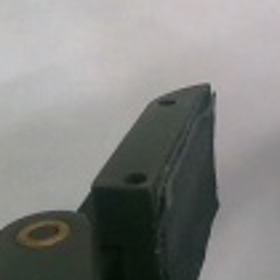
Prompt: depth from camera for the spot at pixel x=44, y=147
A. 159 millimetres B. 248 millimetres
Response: A

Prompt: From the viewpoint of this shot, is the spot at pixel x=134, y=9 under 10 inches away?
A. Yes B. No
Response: A

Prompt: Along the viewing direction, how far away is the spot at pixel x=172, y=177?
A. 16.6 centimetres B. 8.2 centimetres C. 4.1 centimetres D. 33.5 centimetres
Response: B

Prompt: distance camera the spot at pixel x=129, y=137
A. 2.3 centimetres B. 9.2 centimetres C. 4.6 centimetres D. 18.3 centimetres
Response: B

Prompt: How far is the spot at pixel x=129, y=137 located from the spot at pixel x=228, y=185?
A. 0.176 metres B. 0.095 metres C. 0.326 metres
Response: B

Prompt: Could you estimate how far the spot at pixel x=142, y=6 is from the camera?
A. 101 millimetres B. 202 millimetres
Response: B

